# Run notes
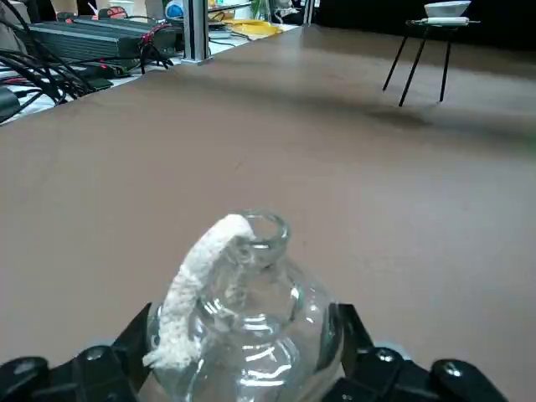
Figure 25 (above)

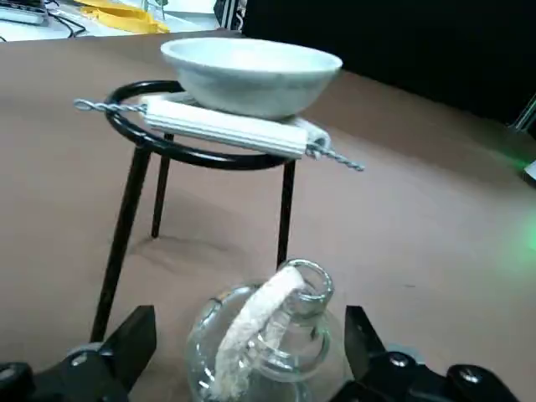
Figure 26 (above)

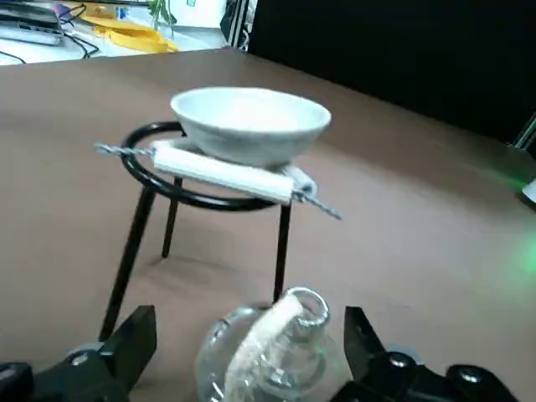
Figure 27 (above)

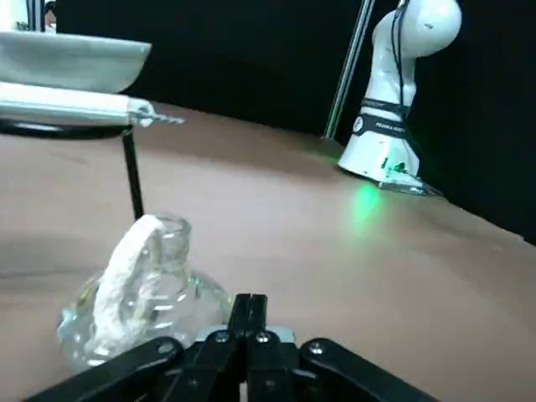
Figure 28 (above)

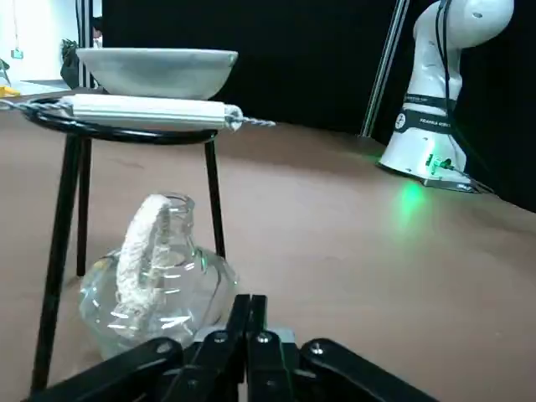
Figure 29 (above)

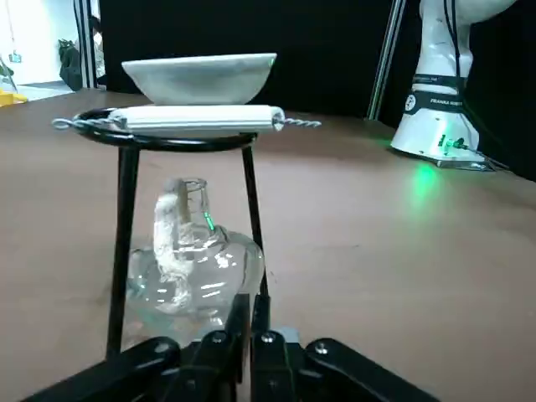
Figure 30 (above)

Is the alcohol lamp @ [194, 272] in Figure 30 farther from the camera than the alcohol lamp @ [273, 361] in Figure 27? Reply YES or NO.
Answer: YES
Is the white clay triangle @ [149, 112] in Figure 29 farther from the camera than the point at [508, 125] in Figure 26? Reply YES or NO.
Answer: NO
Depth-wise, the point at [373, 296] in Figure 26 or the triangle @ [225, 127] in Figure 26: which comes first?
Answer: the triangle @ [225, 127] in Figure 26
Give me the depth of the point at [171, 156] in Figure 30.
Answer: 54.0 cm
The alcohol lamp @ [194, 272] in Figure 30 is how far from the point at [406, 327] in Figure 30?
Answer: 15.7 cm
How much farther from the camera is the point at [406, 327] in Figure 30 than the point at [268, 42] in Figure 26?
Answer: 8.0 cm
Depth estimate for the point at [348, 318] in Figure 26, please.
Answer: 12.8 cm
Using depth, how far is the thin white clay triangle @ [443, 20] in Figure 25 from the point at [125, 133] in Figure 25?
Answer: 50.3 cm
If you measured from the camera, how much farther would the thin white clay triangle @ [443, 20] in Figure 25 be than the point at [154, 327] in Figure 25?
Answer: 37.7 cm
